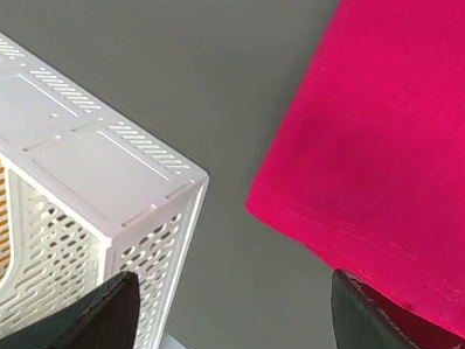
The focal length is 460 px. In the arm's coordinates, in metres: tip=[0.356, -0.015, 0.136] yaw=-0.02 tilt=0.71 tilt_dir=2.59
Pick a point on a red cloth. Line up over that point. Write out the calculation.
Red cloth: pixel (430, 163)
Spot straight below the gripper: (365, 172)
Gap right in the image ≈ 0.028 m
Gap up in the image ≈ 0.011 m
Image right, in the arm's axes = (cos(yaw), sin(yaw)) = (cos(-0.02), sin(-0.02)) = (1.000, -0.020)
Image up, in the arm's axes = (-sin(yaw), cos(yaw)) = (0.020, 1.000)
Move = gap right × image right + gap up × image up = 0.028 × (1.000, -0.020) + 0.011 × (0.020, 1.000) = (0.028, 0.010) m
Target = tip + move = (0.356, -0.015) + (0.028, 0.010) = (0.384, -0.005) m
Distance to move = √(0.028² + 0.010²) = 0.030 m
Lined up already (within 0.02 m)? 0.030 ≥ 0.02, so no
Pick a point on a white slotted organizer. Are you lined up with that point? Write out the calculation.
White slotted organizer: pixel (62, 196)
Spot straight below the gripper: (365, 172)
Gap right in the image ≈ -0.136 m
Gap up in the image ≈ -0.020 m
Image right, in the arm's axes = (cos(yaw), sin(yaw)) = (cos(-0.02), sin(-0.02)) = (1.000, -0.020)
Image up, in the arm's axes = (-sin(yaw), cos(yaw)) = (0.020, 1.000)
Move = gap right × image right + gap up × image up = -0.136 × (1.000, -0.020) + (-0.020) × (0.020, 1.000) = (-0.136, -0.017) m
Target = tip + move = (0.356, -0.015) + (-0.136, -0.017) = (0.220, -0.032) m
Distance to move = √((-0.136)² + (-0.017)²) = 0.137 m
Lined up (within 0.02 m)? 0.137 ≥ 0.02, so no
